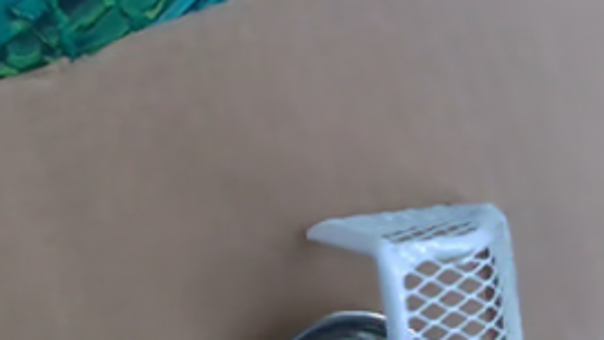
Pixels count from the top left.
> What's the distance from my viewpoint to point (39,130) in centimetres?
27.2 cm.
> If I'm looking through this camera, how far away is point (419,307) in centimetres?
25.4 cm.
> Report the depth value at point (133,148). Give it in centimetres.
27.8 cm.
> Please report the distance between the lens and point (90,142). Give it in centimetres.
27.5 cm.
> At what distance from the camera does point (323,81) appear in centimetres?
29.4 cm.
> How far do you reckon point (419,307) is from point (104,276) in centimetres?
8.6 cm.
